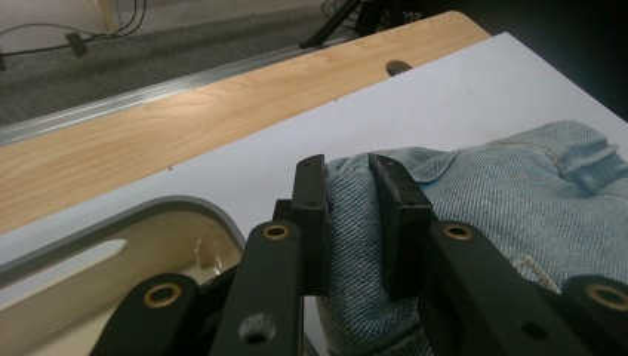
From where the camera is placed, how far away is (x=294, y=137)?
34.4cm

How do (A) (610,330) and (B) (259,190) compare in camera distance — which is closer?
(A) (610,330)

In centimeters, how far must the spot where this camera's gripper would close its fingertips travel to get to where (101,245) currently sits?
17.1

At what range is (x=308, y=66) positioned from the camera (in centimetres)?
44.2

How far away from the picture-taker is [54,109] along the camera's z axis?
1.099m

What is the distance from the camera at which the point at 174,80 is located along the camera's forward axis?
4.140ft

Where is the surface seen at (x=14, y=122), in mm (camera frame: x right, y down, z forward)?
(-982, -183, 1045)

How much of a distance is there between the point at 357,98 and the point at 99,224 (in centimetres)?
30.5

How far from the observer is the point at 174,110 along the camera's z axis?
14.05 inches

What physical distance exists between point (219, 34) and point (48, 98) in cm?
71.5

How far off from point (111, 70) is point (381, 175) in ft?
4.783

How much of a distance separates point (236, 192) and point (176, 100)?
0.489 feet

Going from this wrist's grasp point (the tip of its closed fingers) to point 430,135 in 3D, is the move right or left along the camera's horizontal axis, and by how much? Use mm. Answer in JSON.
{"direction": "right", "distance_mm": 130}

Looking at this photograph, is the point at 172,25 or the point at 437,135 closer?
the point at 437,135

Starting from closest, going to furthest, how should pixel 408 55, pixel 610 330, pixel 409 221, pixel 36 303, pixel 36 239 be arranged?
pixel 610 330
pixel 409 221
pixel 36 303
pixel 36 239
pixel 408 55

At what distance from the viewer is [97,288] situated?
206mm

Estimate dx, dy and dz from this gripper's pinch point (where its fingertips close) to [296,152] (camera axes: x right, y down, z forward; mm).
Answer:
(-28, -29, 223)

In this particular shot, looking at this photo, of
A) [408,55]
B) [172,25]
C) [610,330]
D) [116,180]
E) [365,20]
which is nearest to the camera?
[610,330]

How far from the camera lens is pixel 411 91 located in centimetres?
42.4

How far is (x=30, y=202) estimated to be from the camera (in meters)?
0.275

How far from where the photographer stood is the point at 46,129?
104.0 cm

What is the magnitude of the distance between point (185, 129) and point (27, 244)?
16.6 cm

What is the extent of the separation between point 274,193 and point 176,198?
125 mm

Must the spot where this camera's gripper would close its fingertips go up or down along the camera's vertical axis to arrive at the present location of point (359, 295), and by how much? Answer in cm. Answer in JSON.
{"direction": "down", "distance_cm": 2.8}

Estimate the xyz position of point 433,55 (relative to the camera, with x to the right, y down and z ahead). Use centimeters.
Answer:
(19.1, -19.7, 51.5)

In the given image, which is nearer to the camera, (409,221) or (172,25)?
(409,221)

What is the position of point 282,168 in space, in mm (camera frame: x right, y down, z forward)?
(-32, -10, 320)
